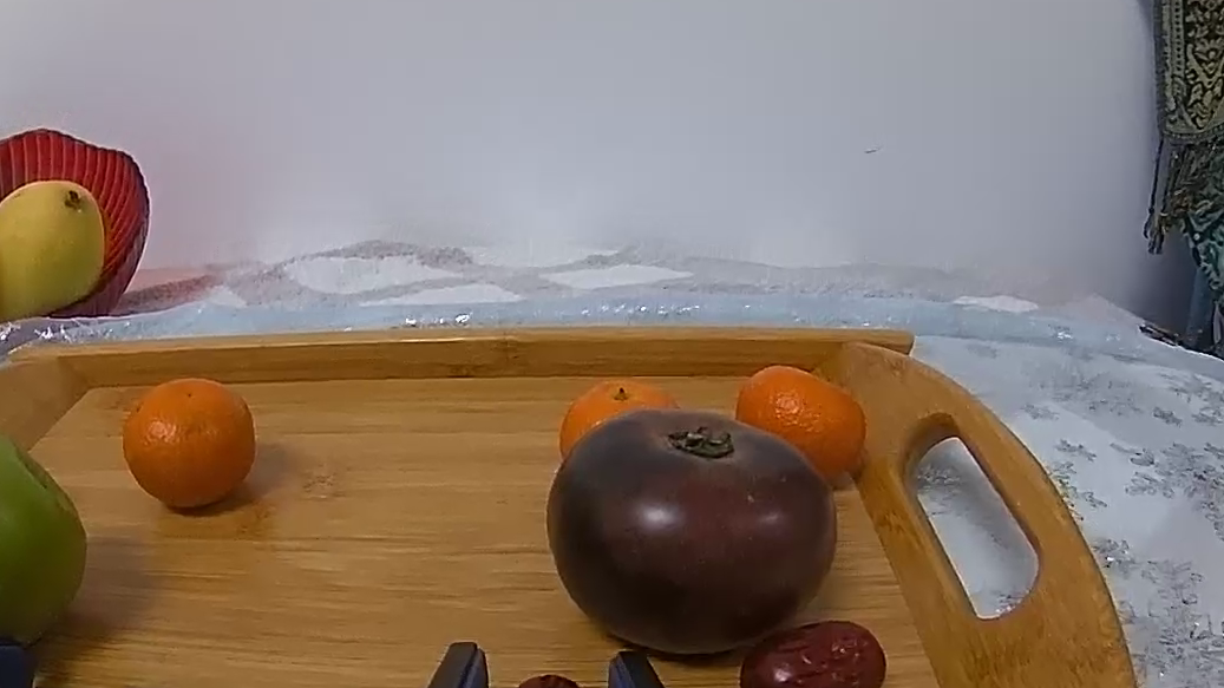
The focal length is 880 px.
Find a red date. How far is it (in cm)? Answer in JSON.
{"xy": [816, 672], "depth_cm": 16.8}
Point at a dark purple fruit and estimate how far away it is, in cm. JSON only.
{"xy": [691, 528], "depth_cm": 17.7}
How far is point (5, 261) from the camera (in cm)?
38.1
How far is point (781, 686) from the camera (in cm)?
16.8
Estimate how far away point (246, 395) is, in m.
0.329
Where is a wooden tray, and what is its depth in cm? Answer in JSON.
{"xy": [383, 533], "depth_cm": 24.5}
